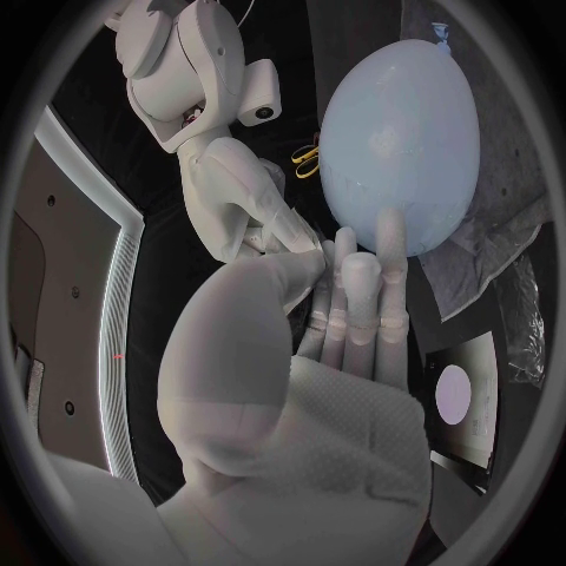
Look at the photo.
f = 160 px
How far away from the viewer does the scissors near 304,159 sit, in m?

roughly 0.362 meters

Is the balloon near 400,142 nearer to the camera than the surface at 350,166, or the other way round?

the balloon near 400,142

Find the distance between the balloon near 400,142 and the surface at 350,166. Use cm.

roughly 4.3 centimeters

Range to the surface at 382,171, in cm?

roughly 9.3 centimeters

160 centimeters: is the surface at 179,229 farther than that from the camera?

no

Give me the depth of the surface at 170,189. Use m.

roughly 0.969 meters

